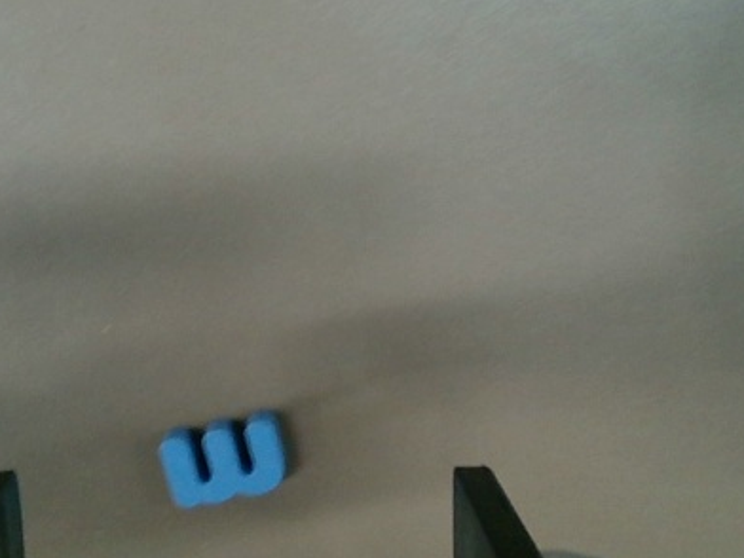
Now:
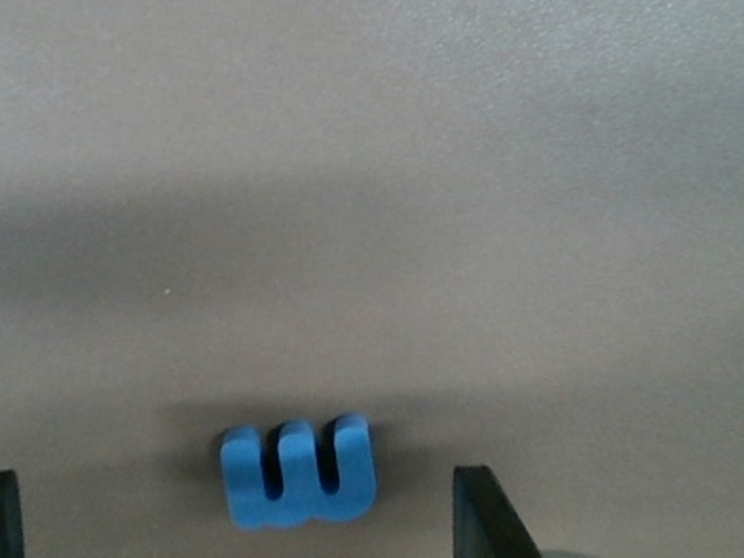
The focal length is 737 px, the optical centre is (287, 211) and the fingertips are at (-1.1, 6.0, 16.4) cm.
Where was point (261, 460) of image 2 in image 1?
[193, 453]
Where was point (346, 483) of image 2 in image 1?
[260, 464]
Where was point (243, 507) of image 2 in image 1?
[182, 490]
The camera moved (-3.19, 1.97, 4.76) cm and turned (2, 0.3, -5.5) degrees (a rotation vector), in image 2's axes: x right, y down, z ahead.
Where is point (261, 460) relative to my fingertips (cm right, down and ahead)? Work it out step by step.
In image 1: (193, 453)
Lens distortion: small
Corrected for the turn = (193, 453) rotated by (-2, -0.3, 5.5) degrees = (164, 472)
Shift in x = 164 − 261 = -97 px
Pixels from centre = 164 − 287 = -123 px
Depth = (focal length × move right − pixels from centre × move ahead) ÷ shift = (737 × (-3.19) − (-123) × 4.76) ÷ (-97) = (-2351.03 − (-585.48)) ÷ (-97) = -1765.55 ÷ (-97) = 18.2 cm
Right of the camera = (x − centre x) × depth ÷ focal length = (261 − 287) × 18.2 ÷ 737 = -0.6 cm
Down from the camera = (y − centre y) × depth ÷ focal length = (460 − 211) × 18.2 ÷ 737 = 6.1 cm
Offset = (right, down, depth) − fingertips = (-0.6, 6.1, 18.2) − (-1.1, 6.0, 16.4) = (0.5, 0.1, 1.8) cm
Between the fingers? no
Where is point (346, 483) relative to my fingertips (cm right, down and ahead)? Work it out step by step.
In image 1: (260, 464)
Lens distortion: small
Corrected for the turn = (260, 464) rotated by (-2, -0.3, 5.5) degrees = (230, 489)
Shift in x = 230 − 346 = -116 px
Pixels from centre = 230 − 287 = -57 px
Depth = (focal length × move right − pixels from centre × move ahead) ÷ shift = (737 × (-3.19) − (-57) × 4.76) ÷ (-116) = (-2351.03 − (-271.32)) ÷ (-116) = -2079.71 ÷ (-116) = 17.9 cm
Right of the camera = (x − centre x) × depth ÷ focal length = (346 − 287) × 17.9 ÷ 737 = 1.4 cm
Down from the camera = (y − centre y) × depth ÷ focal length = (483 − 211) × 17.9 ÷ 737 = 6.6 cm
Offset = (right, down, depth) − fingertips = (1.4, 6.6, 17.9) − (-1.1, 6.0, 16.4) = (2.5, 0.6, 1.5) cm
Between the fingers? maybe
